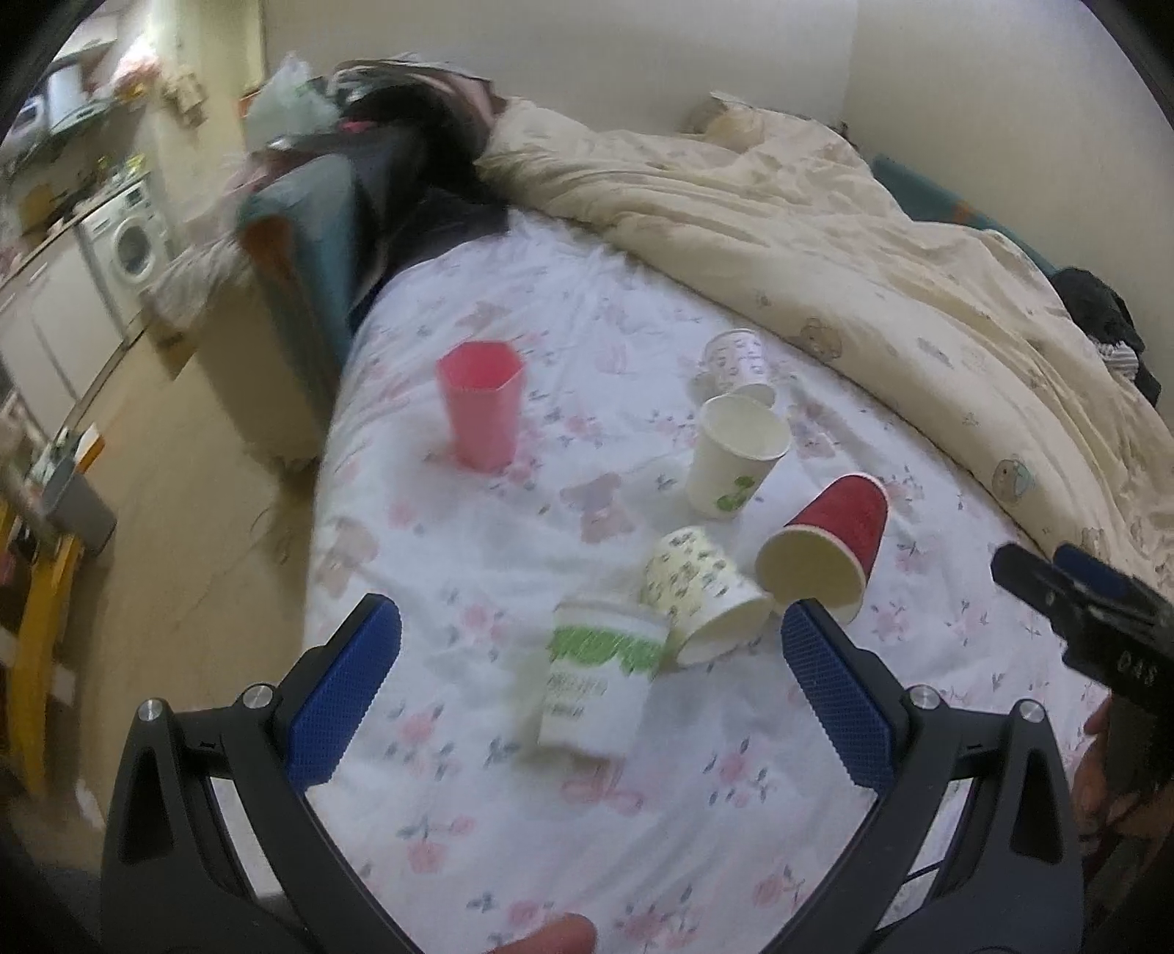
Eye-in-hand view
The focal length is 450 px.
Prompt: From this photo, how wide is the pink cup seen at column 481, row 412?
(A) 26 millimetres (B) 12 millimetres (C) 125 millimetres (D) 57 millimetres
Response: (D)

Prompt: Give me the range from the camera to the small printed cup seen at column 737, row 366.
(A) 213 millimetres (B) 811 millimetres (C) 416 millimetres (D) 110 millimetres
Response: (C)

Prompt: If I drew a straight line from the patterned cup seen at column 704, row 595 to the small printed cup seen at column 737, row 366, how long would it be?
(A) 443 millimetres (B) 253 millimetres (C) 145 millimetres
Response: (B)

Prompt: For my depth test, please say which of the red cup seen at column 825, row 553 and the teal chair seen at column 301, row 235 is the farther object.
(A) the red cup (B) the teal chair
Response: (B)

Prompt: Quick one: the green leaf seen at column 734, row 456 or the floral bed sheet seen at column 513, row 807, which is farther out from the camera?
(A) the floral bed sheet (B) the green leaf
Response: (B)

